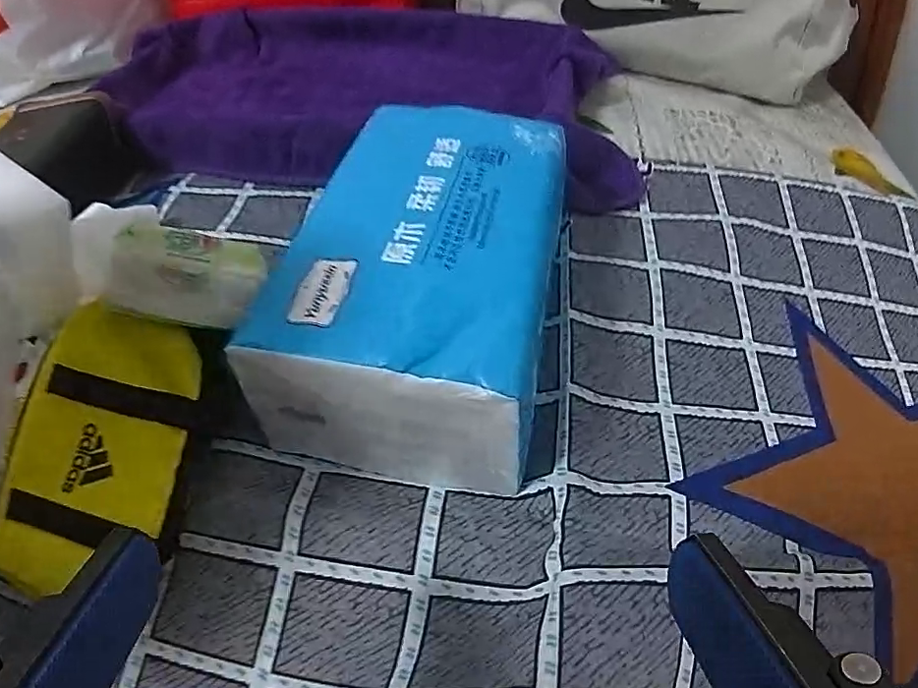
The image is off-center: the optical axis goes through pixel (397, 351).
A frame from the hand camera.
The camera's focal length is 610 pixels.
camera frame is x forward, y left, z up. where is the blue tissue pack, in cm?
(16.4, 0.7, 0.3)
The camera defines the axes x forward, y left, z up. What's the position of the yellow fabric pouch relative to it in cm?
(18.5, 10.3, -2.5)
